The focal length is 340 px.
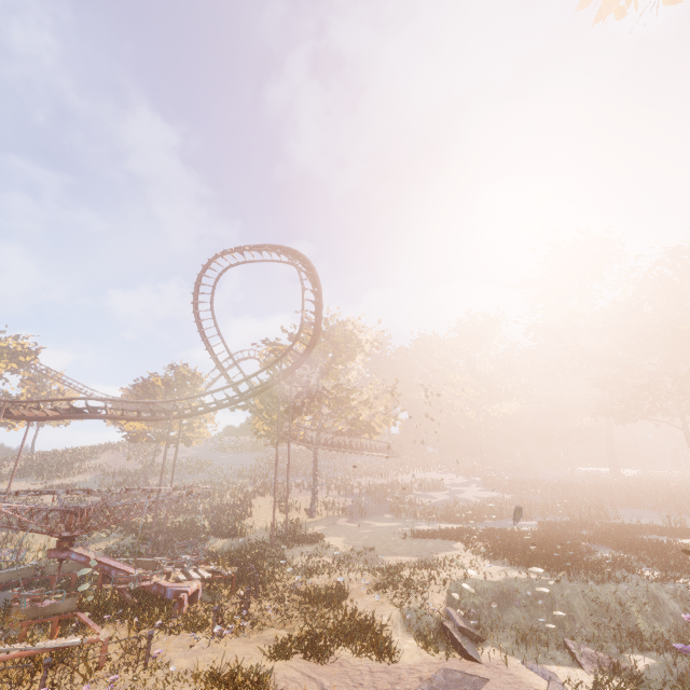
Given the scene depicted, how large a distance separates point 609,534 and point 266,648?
20523 millimetres

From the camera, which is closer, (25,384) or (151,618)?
(151,618)

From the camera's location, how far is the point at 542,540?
1805 centimetres

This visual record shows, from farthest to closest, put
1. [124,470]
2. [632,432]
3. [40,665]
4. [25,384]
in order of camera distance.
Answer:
[632,432], [25,384], [124,470], [40,665]

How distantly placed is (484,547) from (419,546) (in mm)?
4324

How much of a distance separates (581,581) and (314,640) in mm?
9327

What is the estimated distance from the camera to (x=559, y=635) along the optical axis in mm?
10266

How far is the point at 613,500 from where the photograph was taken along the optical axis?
3575 centimetres

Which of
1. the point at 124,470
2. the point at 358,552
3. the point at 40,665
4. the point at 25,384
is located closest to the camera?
the point at 40,665

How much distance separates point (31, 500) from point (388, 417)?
4033 centimetres

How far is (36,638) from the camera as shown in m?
9.91

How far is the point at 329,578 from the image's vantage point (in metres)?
15.1

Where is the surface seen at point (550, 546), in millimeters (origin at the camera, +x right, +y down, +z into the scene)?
(10464, 10245, 17578)

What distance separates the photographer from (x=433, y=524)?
29.0 metres

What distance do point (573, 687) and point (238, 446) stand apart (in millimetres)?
71269

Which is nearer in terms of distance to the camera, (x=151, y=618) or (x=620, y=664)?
(x=620, y=664)

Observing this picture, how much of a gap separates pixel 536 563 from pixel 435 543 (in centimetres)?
797

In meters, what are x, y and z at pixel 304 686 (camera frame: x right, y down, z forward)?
(-0.89, 7.53, 7.61)

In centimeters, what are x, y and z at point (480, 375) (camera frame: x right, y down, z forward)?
(2144, 487, 5466)

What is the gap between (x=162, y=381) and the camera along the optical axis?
41.8 metres

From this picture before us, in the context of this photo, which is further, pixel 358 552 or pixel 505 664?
pixel 358 552

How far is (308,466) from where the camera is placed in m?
61.8

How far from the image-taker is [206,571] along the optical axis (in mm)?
15852
